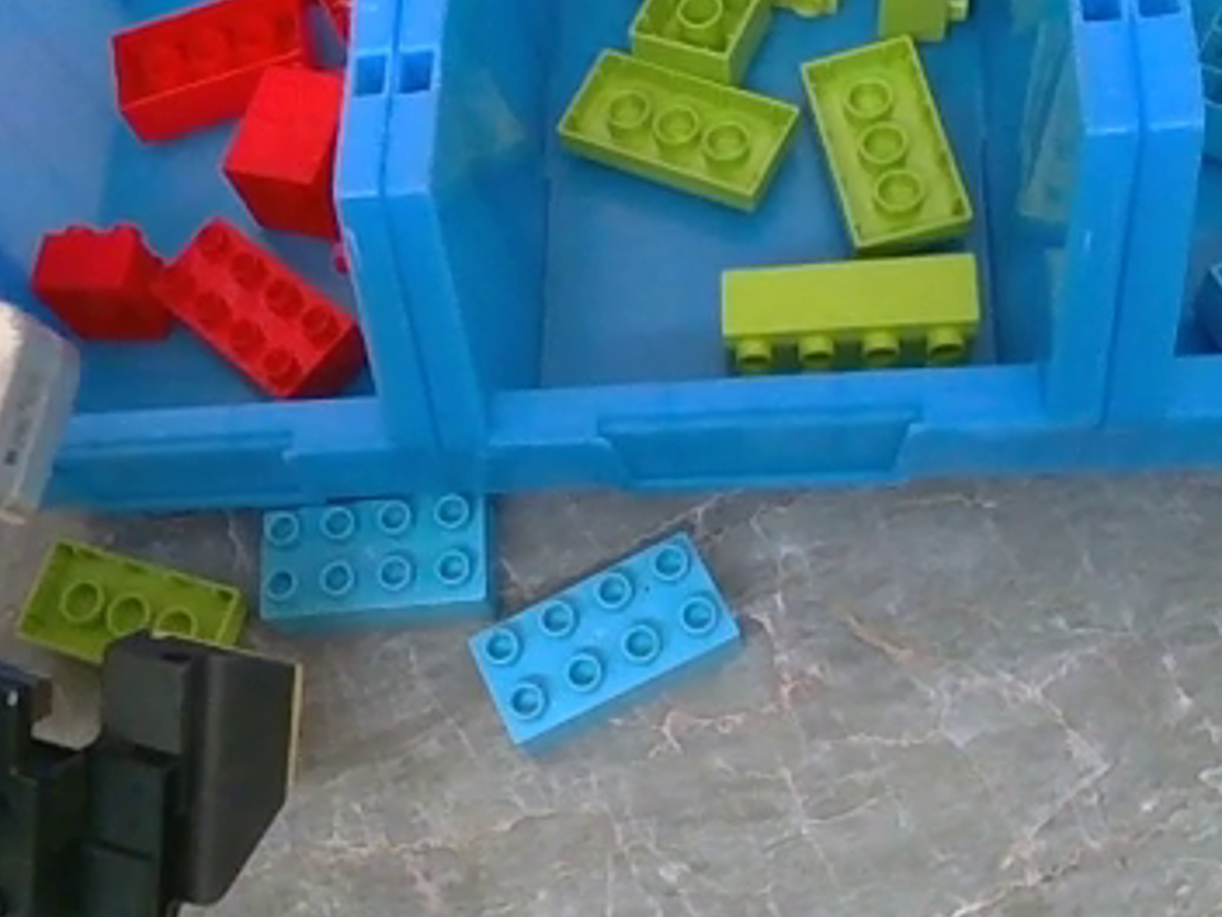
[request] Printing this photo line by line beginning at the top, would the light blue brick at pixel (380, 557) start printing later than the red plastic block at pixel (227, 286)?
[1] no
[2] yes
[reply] 2
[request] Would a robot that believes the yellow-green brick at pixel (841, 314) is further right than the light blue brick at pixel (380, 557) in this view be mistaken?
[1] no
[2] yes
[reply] 1
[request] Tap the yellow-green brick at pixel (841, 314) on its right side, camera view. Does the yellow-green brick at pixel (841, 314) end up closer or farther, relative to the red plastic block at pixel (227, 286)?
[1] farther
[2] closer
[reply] 2
